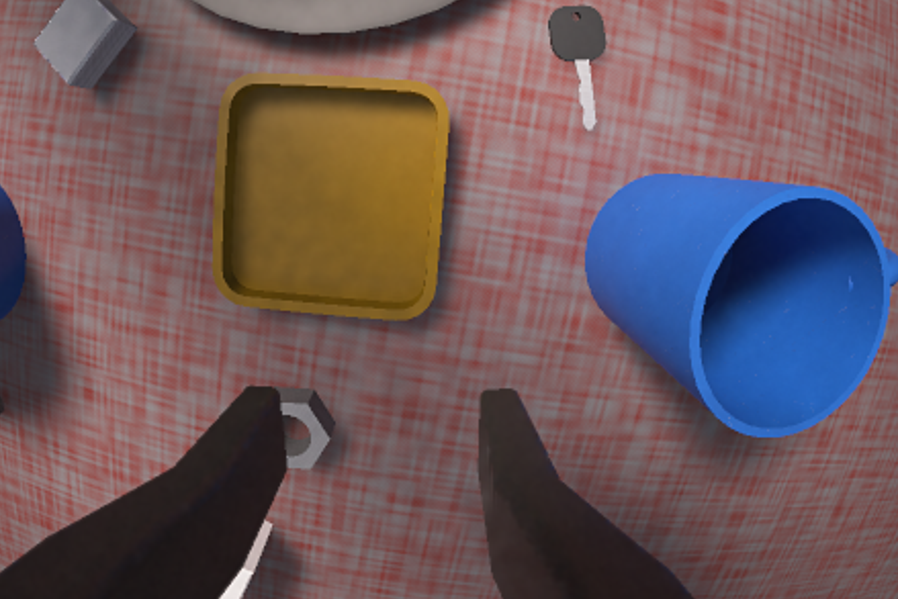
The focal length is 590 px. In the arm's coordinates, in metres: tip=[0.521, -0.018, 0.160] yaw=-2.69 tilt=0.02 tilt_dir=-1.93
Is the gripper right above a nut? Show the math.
Nut: at (318, 422)
Spot straight below the gripper: (406, 276)
Gap right in the image: about -0.038 m
Gap up in the image: about -0.059 m
Image right, in the arm's axes = (cos(yaw), sin(yaw)) = (cos(-2.69), sin(-2.69)) = (-0.900, -0.436)
Image up, in the arm's axes = (-sin(yaw), cos(yaw)) = (0.436, -0.900)
Move = gap right * image right + gap up * image up = -0.038 * (-0.900, -0.436) + (-0.059) * (0.436, -0.900) = (0.008, 0.070) m
Target = tip + move = (0.521, -0.018) + (0.008, 0.070) = (0.529, 0.052) m
Length of the move = sqrt(0.008^2 + 0.070^2) = 0.070 m
Lined up (within 0.02 m)? 0.070 >= 0.02, so no
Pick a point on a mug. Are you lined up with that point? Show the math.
Mug: at (761, 299)
Spot straight below the gripper: (406, 276)
Gap right in the image: about 0.144 m
Gap up in the image: about -0.005 m
Image right, in the arm's axes = (cos(yaw), sin(yaw)) = (cos(-2.69), sin(-2.69)) = (-0.900, -0.436)
Image up, in the arm's axes = (-sin(yaw), cos(yaw)) = (0.436, -0.900)
Move = gap right * image right + gap up * image up = 0.144 * (-0.900, -0.436) + (-0.005) * (0.436, -0.900) = (-0.132, -0.058) m
Target = tip + move = (0.521, -0.018) + (-0.132, -0.058) = (0.389, -0.076) m
Length of the move = sqrt((-0.132)^2 + (-0.058)^2) = 0.144 m
Lined up (within 0.02 m)? 0.144 >= 0.02, so no
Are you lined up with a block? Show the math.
Block: at (84, 35)
Spot straight below the gripper: (406, 276)
Gap right in the image: about -0.136 m
Gap up in the image: about 0.106 m
Image right, in the arm's axes = (cos(yaw), sin(yaw)) = (cos(-2.69), sin(-2.69)) = (-0.900, -0.436)
Image up, in the arm's axes = (-sin(yaw), cos(yaw)) = (0.436, -0.900)
Move = gap right * image right + gap up * image up = -0.136 * (-0.900, -0.436) + 0.106 * (0.436, -0.900) = (0.169, -0.036) m
Target = tip + move = (0.521, -0.018) + (0.169, -0.036) = (0.690, -0.054) m
Length of the move = sqrt(0.169^2 + (-0.036)^2) = 0.173 m
Lined up (within 0.02 m)? 0.173 >= 0.02, so no
